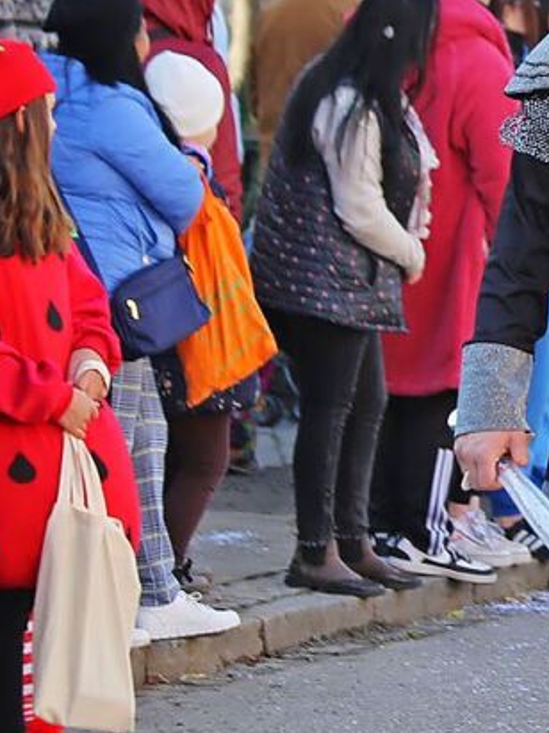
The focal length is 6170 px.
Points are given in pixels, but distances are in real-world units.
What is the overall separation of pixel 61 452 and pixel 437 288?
7.36 m

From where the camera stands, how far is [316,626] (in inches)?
734

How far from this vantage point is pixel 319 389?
61.2ft

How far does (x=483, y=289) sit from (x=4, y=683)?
9.08ft

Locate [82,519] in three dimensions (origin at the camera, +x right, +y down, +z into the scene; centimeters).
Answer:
(-40, 32, 1292)

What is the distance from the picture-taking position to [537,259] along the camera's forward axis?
10452 millimetres

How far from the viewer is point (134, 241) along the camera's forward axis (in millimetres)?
16407

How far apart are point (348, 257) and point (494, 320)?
800cm

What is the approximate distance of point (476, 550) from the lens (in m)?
20.7

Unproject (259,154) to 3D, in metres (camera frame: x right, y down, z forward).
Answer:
(-0.06, -0.88, 25.48)

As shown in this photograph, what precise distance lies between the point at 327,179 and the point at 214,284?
166 centimetres

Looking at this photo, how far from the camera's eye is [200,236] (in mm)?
16998

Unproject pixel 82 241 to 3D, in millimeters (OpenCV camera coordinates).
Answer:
(-508, -331, 16338)

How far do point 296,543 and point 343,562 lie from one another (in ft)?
1.36

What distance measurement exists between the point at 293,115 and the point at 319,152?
0.56 feet

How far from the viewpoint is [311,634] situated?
18585 mm

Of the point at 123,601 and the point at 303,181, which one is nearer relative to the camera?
the point at 123,601

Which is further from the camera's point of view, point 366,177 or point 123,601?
point 366,177

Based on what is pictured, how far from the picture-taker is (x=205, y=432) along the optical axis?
17509mm

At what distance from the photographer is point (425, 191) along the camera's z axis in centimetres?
1894

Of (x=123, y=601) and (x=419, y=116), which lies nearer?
(x=123, y=601)
